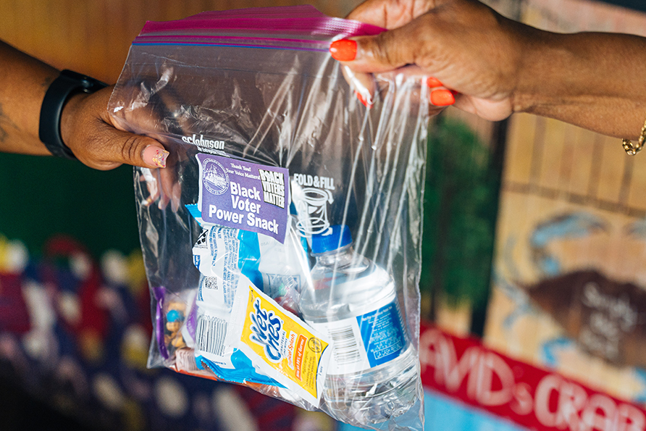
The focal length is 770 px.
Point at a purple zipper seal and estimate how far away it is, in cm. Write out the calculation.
Position in the image: (266, 22)
Opposite edges: (145, 23), (384, 28)
Size in the image = sqrt((384 - 145)**2 + (28 - 23)**2) = 239 px
Actual size ~ 23.6 cm
Depth = focal length * actual size / size in the image = 770 * 23.6 / 239 = 76.0 cm
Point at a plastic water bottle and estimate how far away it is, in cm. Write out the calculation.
Position in the image: (359, 333)
Opposite edges: (332, 227), (384, 420)
Size in the image = sqrt((384 - 332)**2 + (420 - 227)**2) = 200 px
Actual size ~ 19.6 cm
Depth = focal length * actual size / size in the image = 770 * 19.6 / 200 = 75.5 cm
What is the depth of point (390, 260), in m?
0.754
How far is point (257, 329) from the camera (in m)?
0.753
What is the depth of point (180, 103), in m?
0.786
